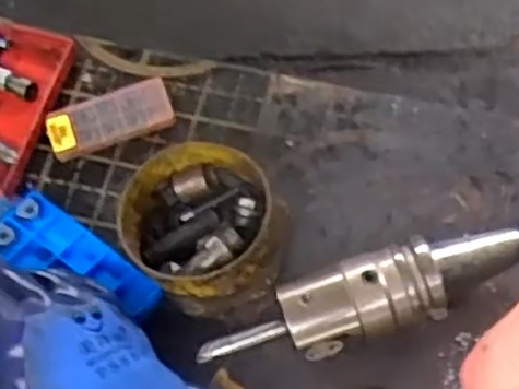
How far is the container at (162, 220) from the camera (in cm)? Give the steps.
Endpoints: (201, 141), (201, 317)
Real size ≈ 13.1 cm
Apparent size = 317 − 141 = 176 px
Focal length ≈ 820 px
Depth = focal length × real size / apparent size = 820 × 13.1 / 176 = 61.0 cm
